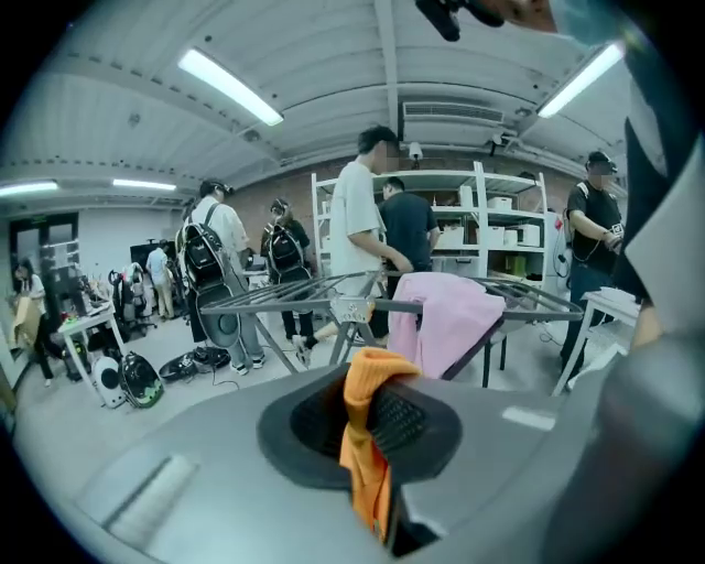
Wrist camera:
Q1. Find out if the point at (356, 142) is farther than 4 m from the camera
Reply YES or NO.
A1. NO.

Q2. Who's farther from the camera here, the point at (415, 294) or the point at (414, 236)?
A2. The point at (414, 236).

Q3. How much distance separates the camera from the point at (257, 209)?
A3. Approximately 2.84 m.

Q4. What distance separates the point at (412, 147) from the camera?
A4. Approximately 1.56 m.

